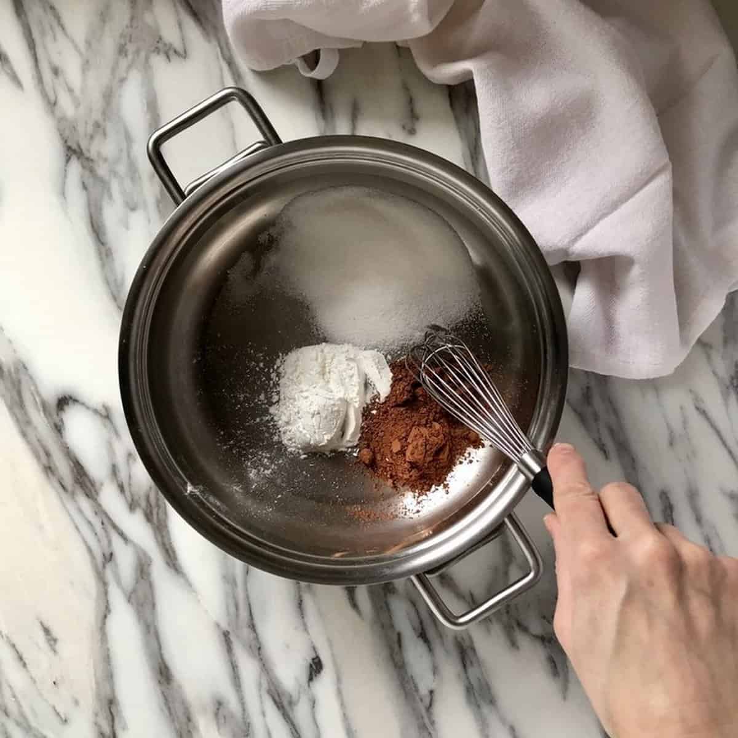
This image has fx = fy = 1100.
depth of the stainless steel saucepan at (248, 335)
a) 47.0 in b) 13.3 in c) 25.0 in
c

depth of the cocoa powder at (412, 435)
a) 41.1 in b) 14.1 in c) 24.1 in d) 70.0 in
c

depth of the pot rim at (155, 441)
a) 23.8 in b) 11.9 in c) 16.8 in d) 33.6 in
a

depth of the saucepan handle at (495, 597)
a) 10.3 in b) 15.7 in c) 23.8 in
c

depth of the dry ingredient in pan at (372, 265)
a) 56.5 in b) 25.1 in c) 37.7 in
b

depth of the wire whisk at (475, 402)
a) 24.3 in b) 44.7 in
a

